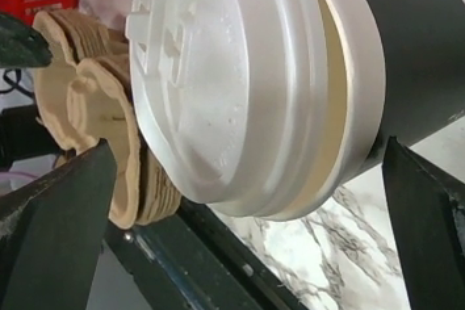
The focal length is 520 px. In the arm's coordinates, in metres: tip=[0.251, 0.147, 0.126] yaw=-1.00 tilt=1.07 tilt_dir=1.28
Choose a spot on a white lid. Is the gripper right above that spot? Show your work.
White lid: at (226, 26)
Going straight down, the gripper lands at: (247, 156)
Offset right in the picture ≈ 0.008 m, after correcting for the viewing angle (in raw pixels, the point is left of the landing spot)
Offset up in the picture ≈ 0.038 m
Picture right, in the arm's axes = (cos(yaw), sin(yaw)) = (cos(-1.00), sin(-1.00)) = (0.540, -0.841)
Picture up, in the arm's axes = (-sin(yaw), cos(yaw)) = (0.841, 0.540)
Move = offset right × picture right + offset up × picture up = 0.008 × (0.540, -0.841) + 0.038 × (0.841, 0.540) = (0.036, 0.014) m
New position = tip + move = (0.251, 0.147) + (0.036, 0.014) = (0.287, 0.161) m
Distance to move = √(0.036² + 0.014²) = 0.039 m
Lined up (within 0.02 m)? 0.039 ≥ 0.02, so no
